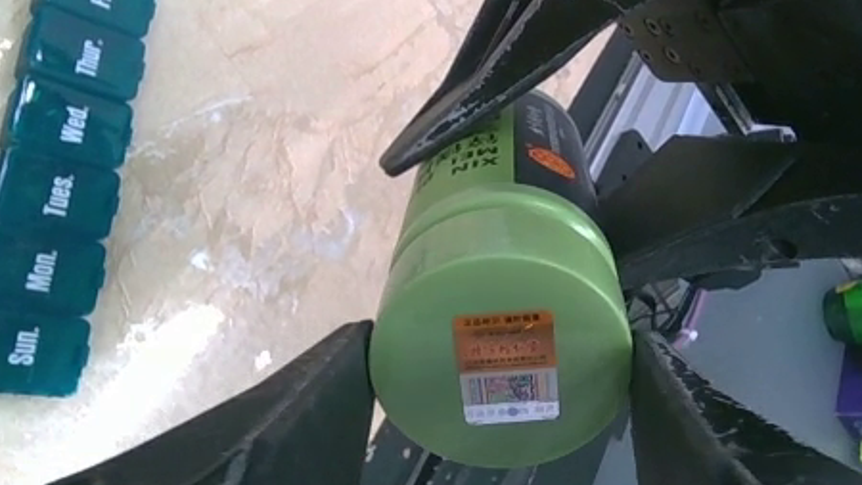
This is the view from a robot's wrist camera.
The teal strip at 50,163 is positioned to the gripper's left.
The teal strip at 50,163 is at a depth of 10.6in.
